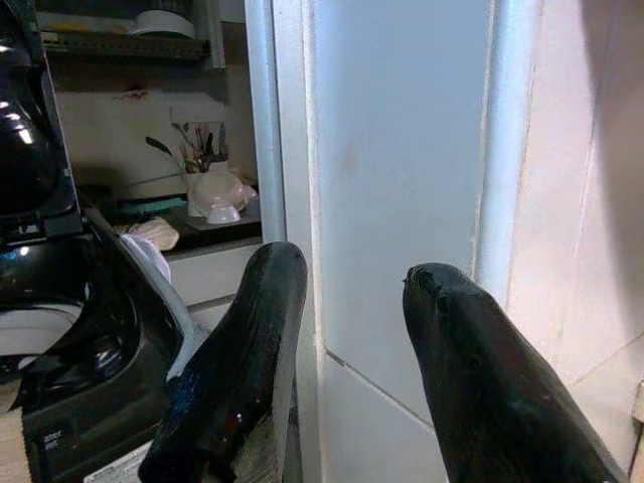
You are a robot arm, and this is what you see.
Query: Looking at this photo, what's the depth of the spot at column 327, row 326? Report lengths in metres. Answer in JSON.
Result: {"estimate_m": 0.311}
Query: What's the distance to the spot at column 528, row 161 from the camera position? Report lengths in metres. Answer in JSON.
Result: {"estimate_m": 0.178}
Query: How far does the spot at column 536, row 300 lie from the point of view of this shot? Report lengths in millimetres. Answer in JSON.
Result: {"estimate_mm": 217}
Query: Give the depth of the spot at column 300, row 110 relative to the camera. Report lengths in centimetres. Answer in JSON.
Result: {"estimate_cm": 28.1}
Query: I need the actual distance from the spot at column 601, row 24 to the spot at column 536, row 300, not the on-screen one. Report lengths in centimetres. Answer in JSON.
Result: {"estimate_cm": 13.4}
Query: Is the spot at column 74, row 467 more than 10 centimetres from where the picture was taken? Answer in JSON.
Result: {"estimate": true}
